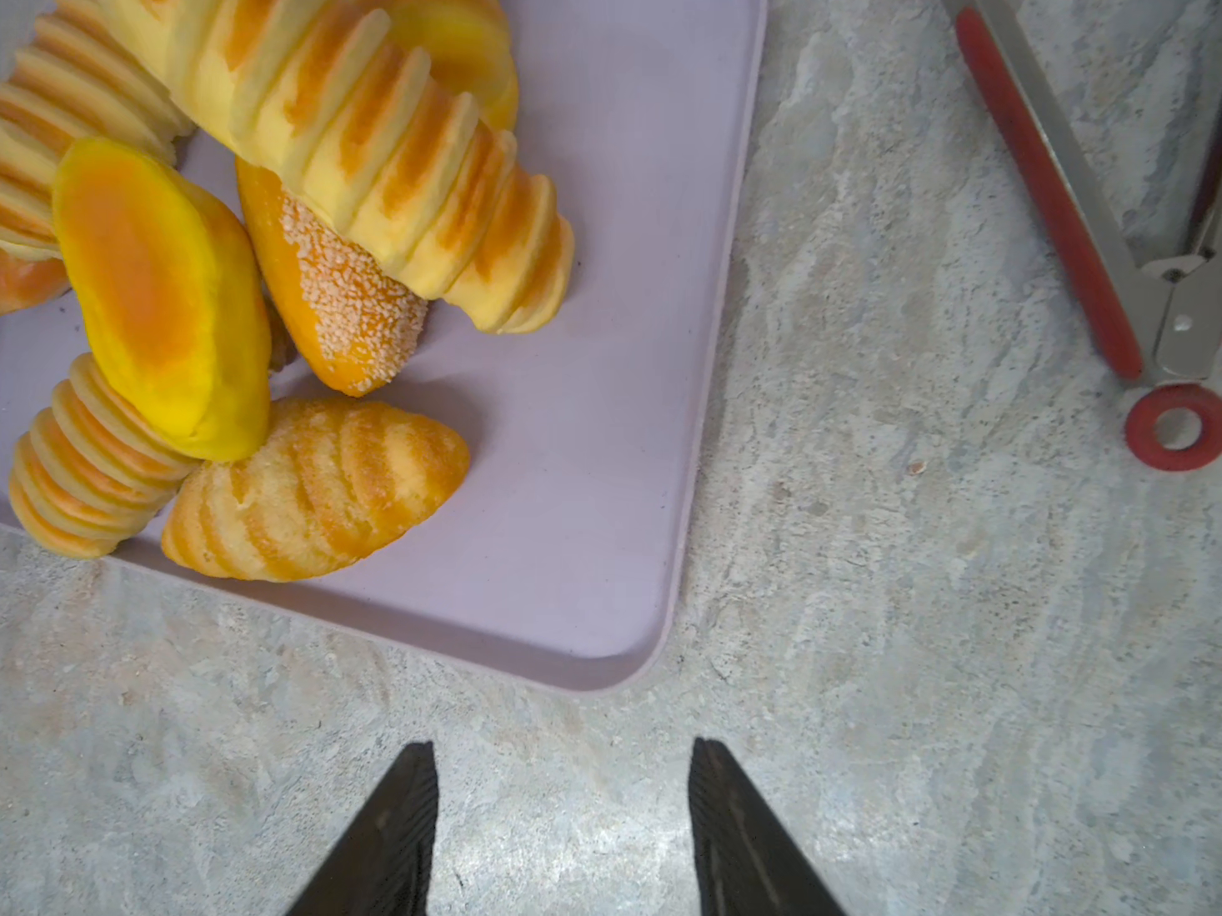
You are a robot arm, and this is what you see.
The breadth of the smooth orange-yellow oval bread at pixel (x=157, y=254) is about 5.9 centimetres.
From one end to the other, the smooth orange-yellow oval bread at pixel (x=157, y=254) is roughly 11.0 centimetres.
